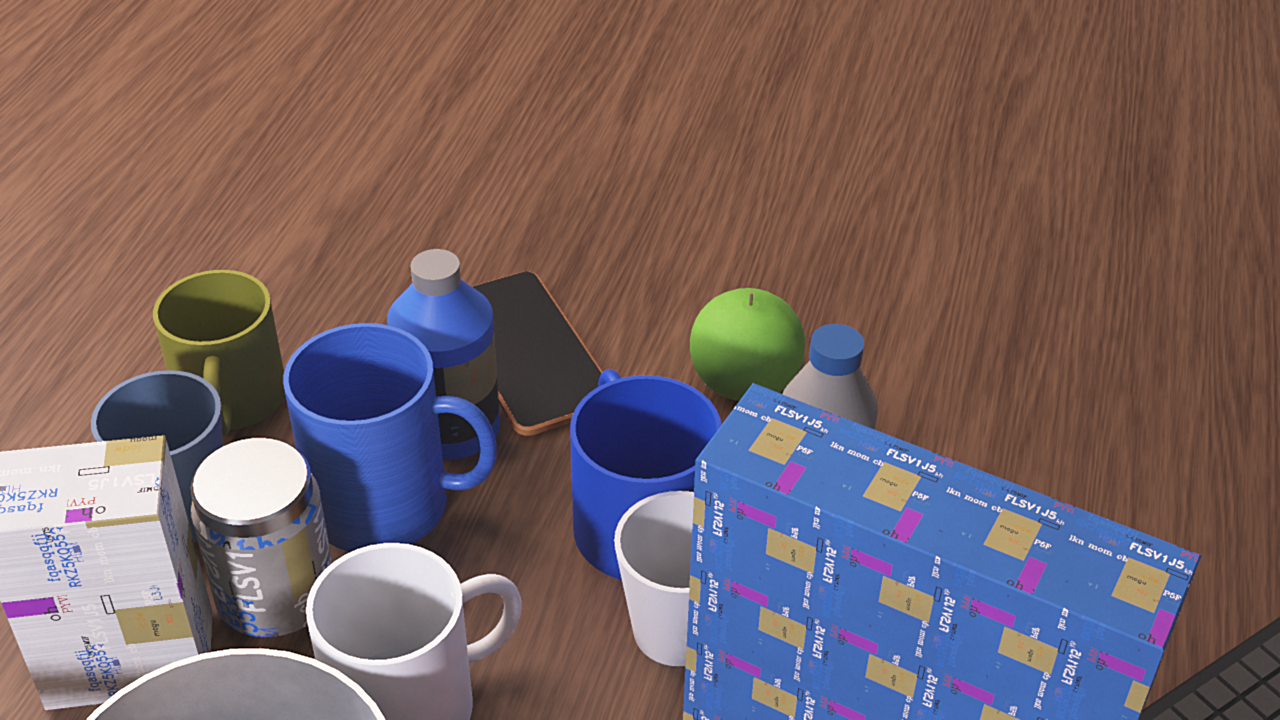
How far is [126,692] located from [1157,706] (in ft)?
1.841

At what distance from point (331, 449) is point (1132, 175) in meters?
0.715

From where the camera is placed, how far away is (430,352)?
0.999 meters

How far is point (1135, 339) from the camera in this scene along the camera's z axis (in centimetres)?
115.9

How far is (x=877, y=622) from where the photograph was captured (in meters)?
0.690

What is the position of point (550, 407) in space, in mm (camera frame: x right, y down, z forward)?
(-61, 32, 1089)

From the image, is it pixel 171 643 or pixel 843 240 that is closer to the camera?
pixel 171 643

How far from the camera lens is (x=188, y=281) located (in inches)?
42.42

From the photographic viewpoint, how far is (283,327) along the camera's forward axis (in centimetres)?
115.9

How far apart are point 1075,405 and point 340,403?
1.635ft

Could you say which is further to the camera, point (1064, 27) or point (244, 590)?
point (1064, 27)

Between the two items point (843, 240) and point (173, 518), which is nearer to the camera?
point (173, 518)

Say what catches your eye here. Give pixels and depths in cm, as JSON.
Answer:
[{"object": "box", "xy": [98, 567], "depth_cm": 84.2}]

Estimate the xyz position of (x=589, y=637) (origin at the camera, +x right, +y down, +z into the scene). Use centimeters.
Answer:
(-3.0, 16.5, 95.8)

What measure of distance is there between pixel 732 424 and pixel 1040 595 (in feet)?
0.493

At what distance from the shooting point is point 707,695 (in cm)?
79.0

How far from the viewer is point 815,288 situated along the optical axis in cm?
119.7

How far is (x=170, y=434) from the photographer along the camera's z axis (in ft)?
3.337
